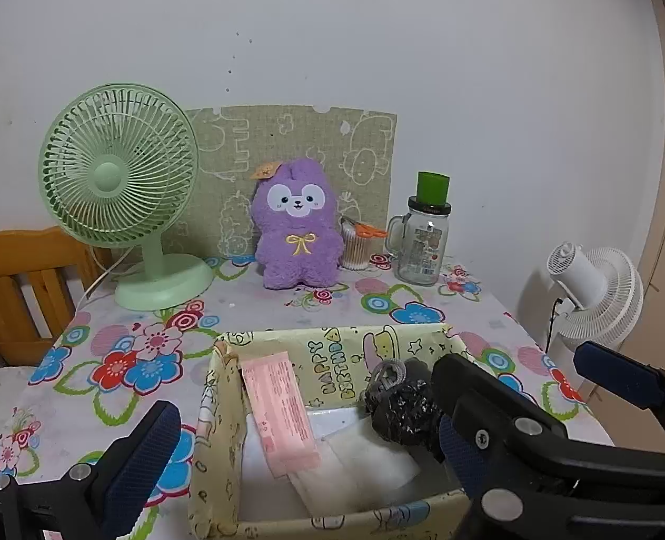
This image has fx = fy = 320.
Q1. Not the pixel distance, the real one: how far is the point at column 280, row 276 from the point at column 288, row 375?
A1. about 268 mm

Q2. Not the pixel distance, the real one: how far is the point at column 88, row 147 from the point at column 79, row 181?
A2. about 43 mm

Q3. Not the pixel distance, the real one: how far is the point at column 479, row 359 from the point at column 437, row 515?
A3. about 286 mm

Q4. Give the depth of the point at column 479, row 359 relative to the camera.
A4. about 376 mm

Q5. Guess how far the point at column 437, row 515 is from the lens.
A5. about 124 mm

